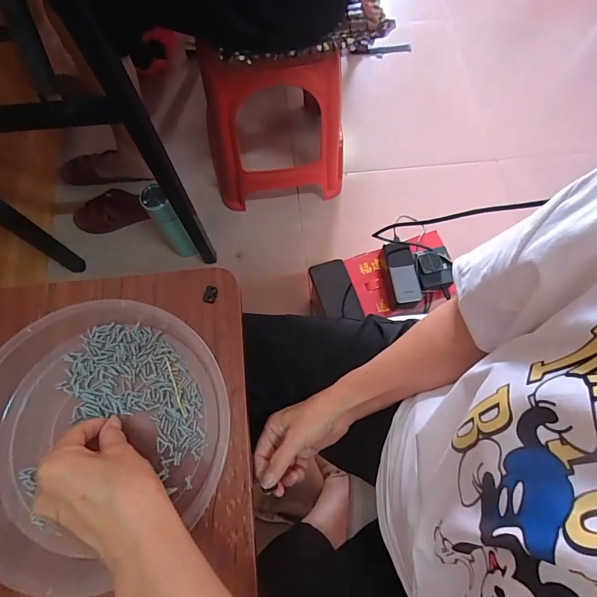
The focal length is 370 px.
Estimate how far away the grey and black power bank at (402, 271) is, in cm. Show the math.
Edges: (395, 243), (411, 308)
Physical span ≈ 13.2 cm
Span in the image = √((411 − 395)² + (308 − 243)²) = 67 px
Distance from the camera = focal length × physical span ÷ span in the image = 370 × 13.2 ÷ 67 = 72.9 cm
